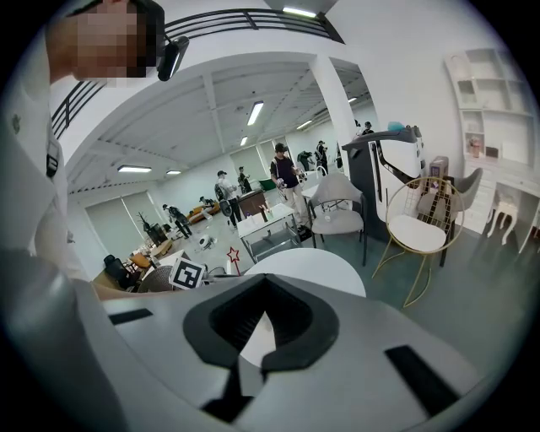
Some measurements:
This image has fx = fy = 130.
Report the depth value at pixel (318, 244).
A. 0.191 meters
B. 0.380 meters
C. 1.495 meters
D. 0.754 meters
C
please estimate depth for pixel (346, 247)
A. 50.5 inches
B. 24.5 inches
A
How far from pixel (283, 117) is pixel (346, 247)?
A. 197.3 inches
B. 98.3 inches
A
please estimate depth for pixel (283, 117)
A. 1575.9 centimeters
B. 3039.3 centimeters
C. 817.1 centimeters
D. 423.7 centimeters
D
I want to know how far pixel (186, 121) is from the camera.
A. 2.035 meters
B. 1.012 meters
A
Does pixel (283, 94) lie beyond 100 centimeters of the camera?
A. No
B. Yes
B
